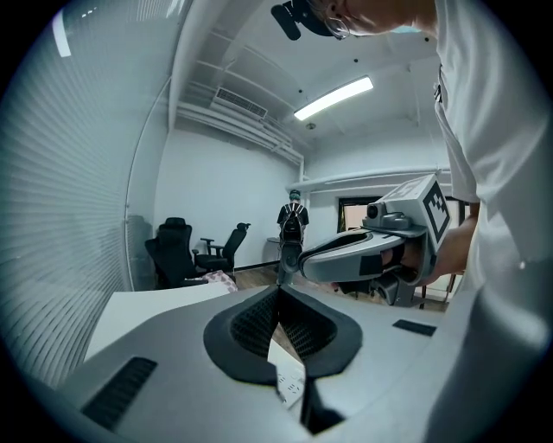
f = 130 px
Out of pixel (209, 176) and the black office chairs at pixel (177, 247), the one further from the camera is pixel (209, 176).
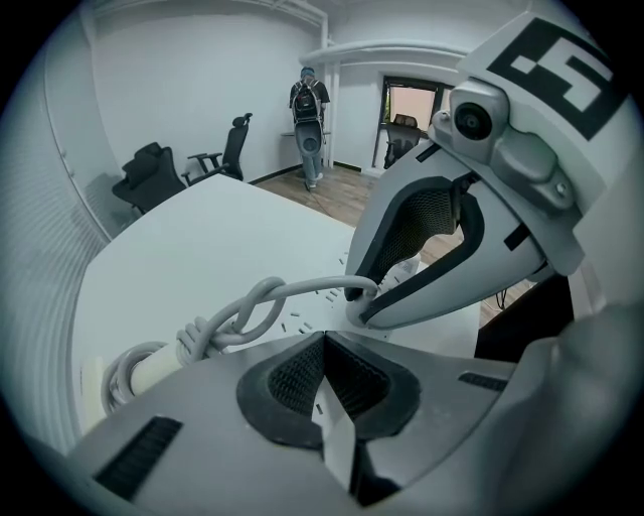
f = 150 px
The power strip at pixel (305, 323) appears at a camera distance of 0.11 m.
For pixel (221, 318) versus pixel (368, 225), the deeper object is pixel (368, 225).
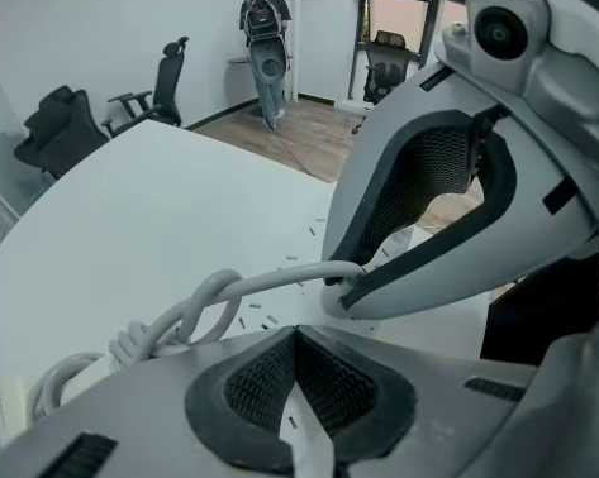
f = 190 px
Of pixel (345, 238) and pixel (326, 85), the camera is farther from pixel (326, 85).
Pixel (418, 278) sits 0.06 m from the camera.
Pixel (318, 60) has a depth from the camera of 2.06 m.
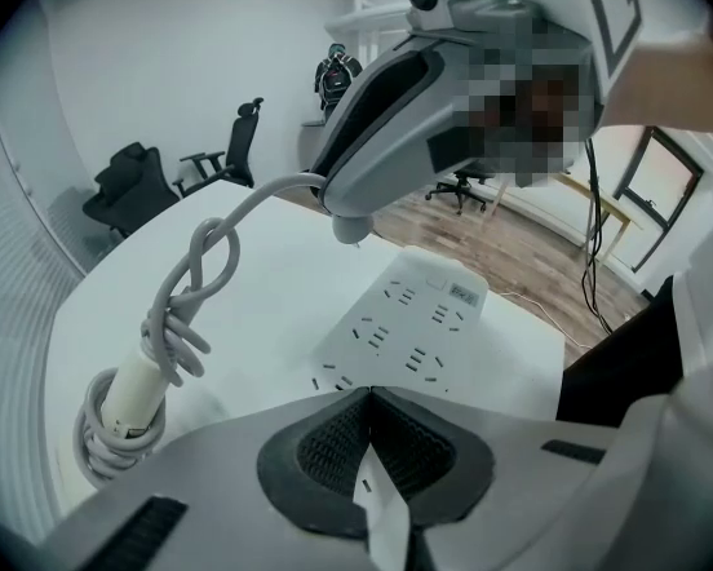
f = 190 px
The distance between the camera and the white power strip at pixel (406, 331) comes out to 0.13 m.
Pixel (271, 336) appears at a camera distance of 0.16 m.
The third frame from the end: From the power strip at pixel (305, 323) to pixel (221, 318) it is 0.06 m.
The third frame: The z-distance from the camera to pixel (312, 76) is 2.29 m.
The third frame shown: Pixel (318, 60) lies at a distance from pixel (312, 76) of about 0.27 m.
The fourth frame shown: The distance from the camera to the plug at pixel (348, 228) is 0.10 m.
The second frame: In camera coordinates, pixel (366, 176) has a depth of 2.57 m.
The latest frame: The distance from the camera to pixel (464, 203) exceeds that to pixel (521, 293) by 0.86 m.
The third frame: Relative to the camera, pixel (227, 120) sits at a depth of 2.21 m.
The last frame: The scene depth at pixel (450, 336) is 0.12 m.
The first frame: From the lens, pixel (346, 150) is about 2.51 m away.
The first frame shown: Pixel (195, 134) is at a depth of 1.91 m.
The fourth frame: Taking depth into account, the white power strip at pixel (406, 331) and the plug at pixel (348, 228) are 0.08 m apart.
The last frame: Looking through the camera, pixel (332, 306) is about 0.19 m away.
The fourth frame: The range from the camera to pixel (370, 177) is 0.07 m.
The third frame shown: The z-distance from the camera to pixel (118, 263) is 0.16 m.
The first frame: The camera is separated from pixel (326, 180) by 2.48 m.
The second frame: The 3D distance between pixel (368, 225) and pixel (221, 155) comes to 2.48 m.
